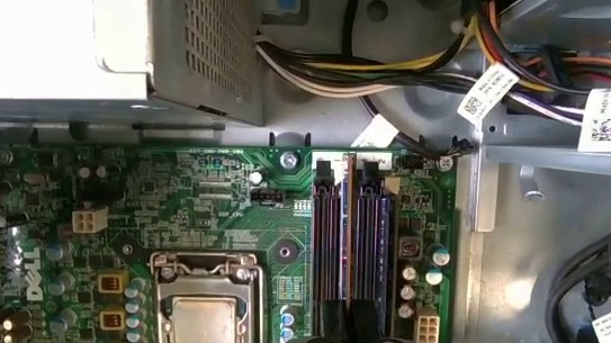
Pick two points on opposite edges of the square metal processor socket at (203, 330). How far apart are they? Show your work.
Actual span ≈ 3.1 cm
Opposite edges: (172, 330), (236, 330)
Apparent span = 236 - 172 = 64 px
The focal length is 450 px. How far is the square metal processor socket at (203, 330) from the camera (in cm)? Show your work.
Depth = focal length × actual span / apparent span = 450 × 3.1 / 64 = 21.8 cm
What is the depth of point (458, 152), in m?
0.20
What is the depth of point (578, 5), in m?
0.14
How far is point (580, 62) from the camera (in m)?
0.20
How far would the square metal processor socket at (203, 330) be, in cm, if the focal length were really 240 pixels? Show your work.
Depth = focal length × actual span / apparent span = 240 × 3.1 / 64 = 11.6 cm
